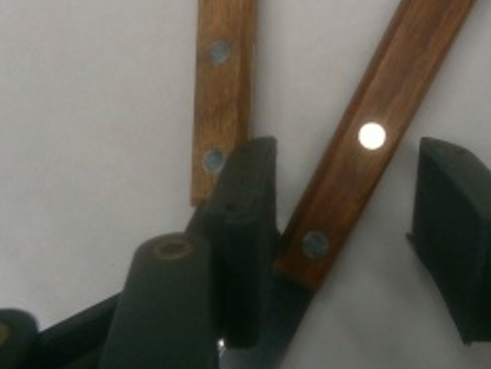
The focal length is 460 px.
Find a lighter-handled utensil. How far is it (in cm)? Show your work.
Pixel: (222, 36)
Edges: (198, 46), (252, 48)
Apparent size = sqrt((252 - 198)^2 + (48 - 46)^2) = 54 px
Actual size ≈ 1.4 cm
Depth = focal length * actual size / apparent size = 460 * 1.4 / 54 = 11.9 cm
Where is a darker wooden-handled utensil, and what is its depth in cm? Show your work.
Pixel: (393, 87)
Edges: (334, 137), (387, 163)
Apparent size = sqrt((387 - 334)^2 + (163 - 137)^2) = 59 px
Actual size ≈ 1.3 cm
Depth = focal length * actual size / apparent size = 460 * 1.3 / 59 = 10.1 cm
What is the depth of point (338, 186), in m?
0.104
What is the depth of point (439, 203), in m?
0.082
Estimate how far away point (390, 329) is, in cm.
10.8
